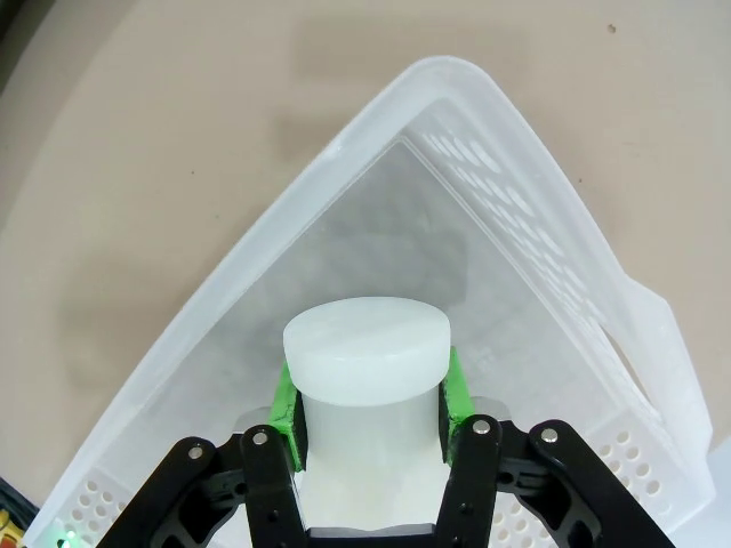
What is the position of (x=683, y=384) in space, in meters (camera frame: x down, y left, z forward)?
(0.027, -0.085, 0.086)

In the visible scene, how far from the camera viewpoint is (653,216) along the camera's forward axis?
14.2 cm

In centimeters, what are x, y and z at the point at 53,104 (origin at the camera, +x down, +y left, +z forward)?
(-7.1, 12.4, 11.9)

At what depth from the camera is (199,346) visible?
164mm

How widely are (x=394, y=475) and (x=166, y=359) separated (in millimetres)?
78

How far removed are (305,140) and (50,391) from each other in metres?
0.196

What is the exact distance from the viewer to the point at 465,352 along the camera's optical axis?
166 millimetres

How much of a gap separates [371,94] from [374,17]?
2.6 cm

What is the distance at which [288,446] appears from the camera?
0.107m

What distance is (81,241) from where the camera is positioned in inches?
5.66

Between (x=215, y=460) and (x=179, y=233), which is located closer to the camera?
(x=215, y=460)

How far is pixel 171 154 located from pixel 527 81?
126 millimetres

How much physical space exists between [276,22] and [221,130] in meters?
0.041

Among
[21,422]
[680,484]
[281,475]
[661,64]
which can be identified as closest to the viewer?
[281,475]

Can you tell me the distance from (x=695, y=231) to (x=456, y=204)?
11.7cm

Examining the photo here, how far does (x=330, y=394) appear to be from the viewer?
0.373 feet

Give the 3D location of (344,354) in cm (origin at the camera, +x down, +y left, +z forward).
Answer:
(1.9, 0.6, 11.1)

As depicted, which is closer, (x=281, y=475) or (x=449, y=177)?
(x=281, y=475)

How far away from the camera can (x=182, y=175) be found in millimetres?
134

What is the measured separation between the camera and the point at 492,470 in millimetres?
87

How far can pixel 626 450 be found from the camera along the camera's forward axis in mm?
172

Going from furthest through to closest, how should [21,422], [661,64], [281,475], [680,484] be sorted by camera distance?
[21,422], [680,484], [661,64], [281,475]
